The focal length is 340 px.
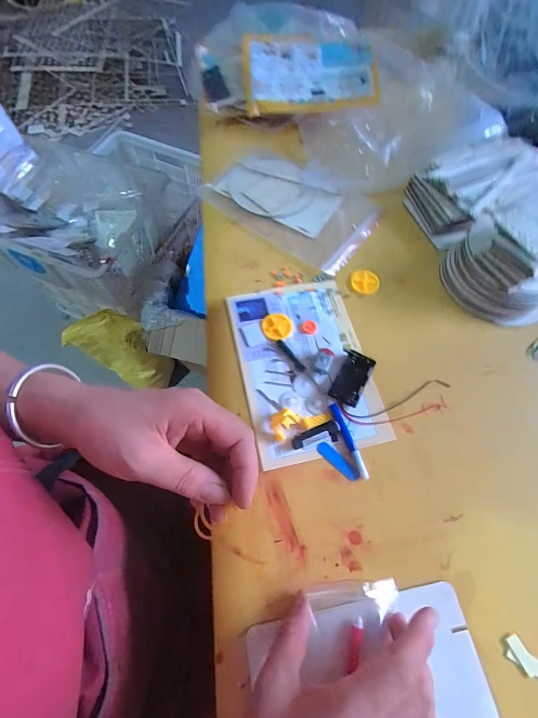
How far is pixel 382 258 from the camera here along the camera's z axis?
44.9 cm

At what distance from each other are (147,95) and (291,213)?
2.014 metres

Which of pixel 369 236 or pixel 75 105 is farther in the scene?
pixel 75 105

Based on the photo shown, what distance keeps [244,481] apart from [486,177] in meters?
0.496

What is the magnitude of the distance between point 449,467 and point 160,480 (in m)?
0.276

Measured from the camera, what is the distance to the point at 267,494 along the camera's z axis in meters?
0.318

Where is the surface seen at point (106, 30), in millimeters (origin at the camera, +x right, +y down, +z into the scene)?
(-969, -1956, 2023)

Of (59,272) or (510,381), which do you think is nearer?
(510,381)

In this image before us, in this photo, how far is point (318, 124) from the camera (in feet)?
1.685

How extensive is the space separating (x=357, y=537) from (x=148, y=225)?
870mm

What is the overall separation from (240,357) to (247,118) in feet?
1.392

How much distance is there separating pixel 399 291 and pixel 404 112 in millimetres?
294

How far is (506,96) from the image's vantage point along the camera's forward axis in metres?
0.514

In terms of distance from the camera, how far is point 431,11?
3.055ft

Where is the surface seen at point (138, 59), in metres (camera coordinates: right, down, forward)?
(-0.795, -1.820, 2.066)

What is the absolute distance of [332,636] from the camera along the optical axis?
27.4 centimetres

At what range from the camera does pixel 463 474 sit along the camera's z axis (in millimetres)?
336

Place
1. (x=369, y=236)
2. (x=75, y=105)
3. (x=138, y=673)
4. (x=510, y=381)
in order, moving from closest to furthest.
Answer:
(x=138, y=673)
(x=510, y=381)
(x=369, y=236)
(x=75, y=105)

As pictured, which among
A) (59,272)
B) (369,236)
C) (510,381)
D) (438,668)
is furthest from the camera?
(59,272)

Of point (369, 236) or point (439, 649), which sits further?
point (369, 236)

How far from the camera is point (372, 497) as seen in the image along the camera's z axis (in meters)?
0.322

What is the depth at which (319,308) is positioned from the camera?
41.2 cm

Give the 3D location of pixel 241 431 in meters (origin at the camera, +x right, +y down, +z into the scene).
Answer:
(-0.019, 0.050, 0.235)
